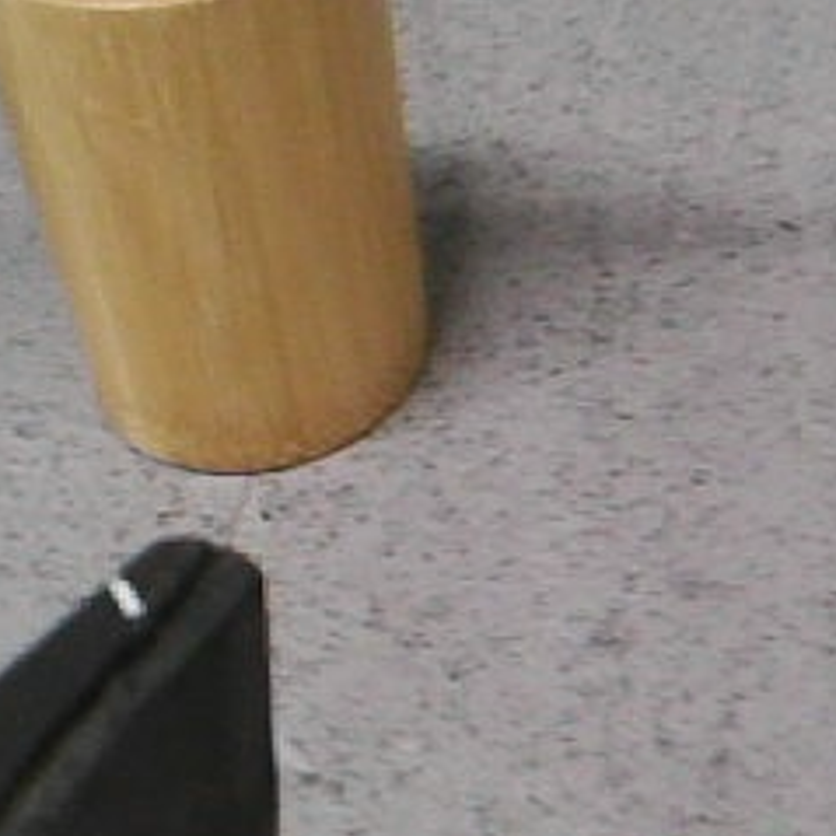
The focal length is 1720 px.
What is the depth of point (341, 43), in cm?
34.0
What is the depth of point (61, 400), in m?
0.41
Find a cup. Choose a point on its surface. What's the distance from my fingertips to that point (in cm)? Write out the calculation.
Where the fingertips would meet: pixel (722, 648), depth ≈ 11.7 cm
Cup: pixel (204, 92), depth ≈ 32.5 cm
Ahead = object depth - fingertip depth = 32.5 - 11.7 = 20.8 cm
Right of the fingertips ≈ -9.2 cm
Down from the fingertips ≈ -4.8 cm
Total distance = √(ahead² + right² + down²) = √(20.8² + (-9.2)² + (-4.8)²) = 23.2 cm
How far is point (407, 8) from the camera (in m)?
0.54
